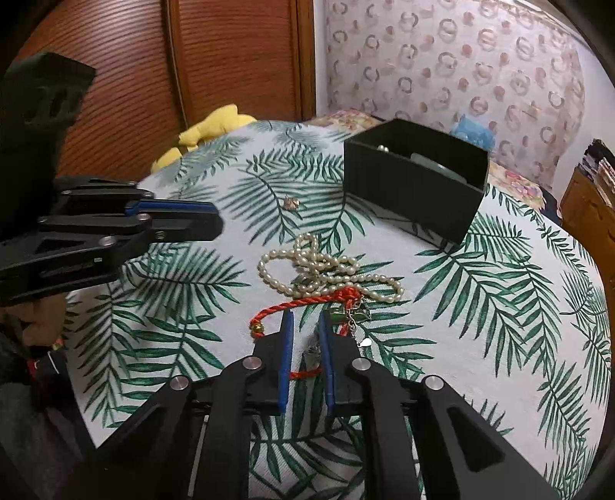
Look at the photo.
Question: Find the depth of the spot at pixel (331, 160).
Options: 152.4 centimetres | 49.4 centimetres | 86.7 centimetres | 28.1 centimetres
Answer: 28.1 centimetres

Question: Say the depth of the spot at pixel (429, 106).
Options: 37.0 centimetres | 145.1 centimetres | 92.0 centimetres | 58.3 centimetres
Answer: 145.1 centimetres

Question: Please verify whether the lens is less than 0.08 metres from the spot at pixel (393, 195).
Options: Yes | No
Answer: No

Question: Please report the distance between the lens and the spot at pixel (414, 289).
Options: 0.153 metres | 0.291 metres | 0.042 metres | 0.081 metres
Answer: 0.153 metres

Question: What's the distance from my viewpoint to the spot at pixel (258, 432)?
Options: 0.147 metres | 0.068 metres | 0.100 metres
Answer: 0.100 metres

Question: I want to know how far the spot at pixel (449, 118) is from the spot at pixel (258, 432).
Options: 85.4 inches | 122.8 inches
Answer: 85.4 inches

